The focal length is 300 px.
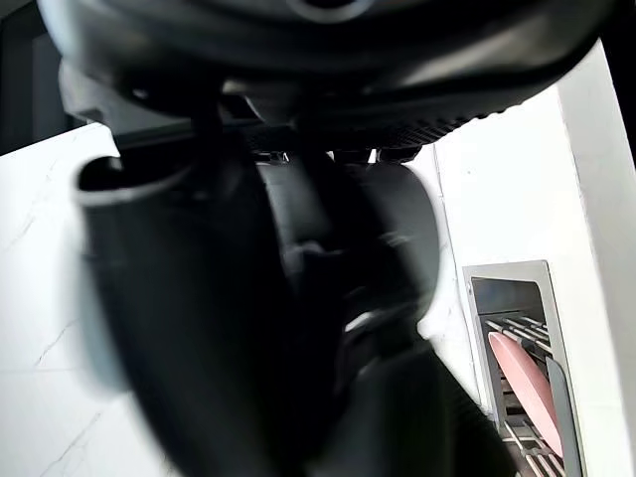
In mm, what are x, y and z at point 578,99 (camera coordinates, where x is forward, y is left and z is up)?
(237, -205, 116)

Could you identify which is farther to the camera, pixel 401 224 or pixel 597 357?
pixel 597 357

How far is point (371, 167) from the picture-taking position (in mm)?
90

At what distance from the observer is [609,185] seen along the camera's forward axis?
0.745 feet

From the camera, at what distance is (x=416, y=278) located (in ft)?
0.261

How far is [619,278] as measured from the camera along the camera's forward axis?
0.222 metres

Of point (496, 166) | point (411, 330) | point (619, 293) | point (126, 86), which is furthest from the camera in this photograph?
point (496, 166)

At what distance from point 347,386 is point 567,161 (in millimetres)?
286

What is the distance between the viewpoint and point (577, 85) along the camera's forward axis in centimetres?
23.8

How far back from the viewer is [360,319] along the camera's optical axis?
0.066 m

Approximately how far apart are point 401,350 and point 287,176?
2.01 inches

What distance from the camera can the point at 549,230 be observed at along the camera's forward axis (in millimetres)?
294

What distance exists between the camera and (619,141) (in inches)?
8.90

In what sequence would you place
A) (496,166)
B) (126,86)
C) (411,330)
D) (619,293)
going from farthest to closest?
(496,166) → (619,293) → (411,330) → (126,86)

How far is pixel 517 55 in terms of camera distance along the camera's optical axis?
0.047 m

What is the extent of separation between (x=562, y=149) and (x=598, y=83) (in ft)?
0.180

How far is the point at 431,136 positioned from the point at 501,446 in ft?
0.248

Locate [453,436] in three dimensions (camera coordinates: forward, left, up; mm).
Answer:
(59, -26, -38)

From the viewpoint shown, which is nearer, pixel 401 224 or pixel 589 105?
pixel 401 224

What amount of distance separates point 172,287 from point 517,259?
0.436 meters

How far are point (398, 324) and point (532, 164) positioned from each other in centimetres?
32.6

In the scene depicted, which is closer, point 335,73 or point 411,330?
point 335,73

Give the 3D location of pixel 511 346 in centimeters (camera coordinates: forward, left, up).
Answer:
(48.5, -30.3, -16.7)
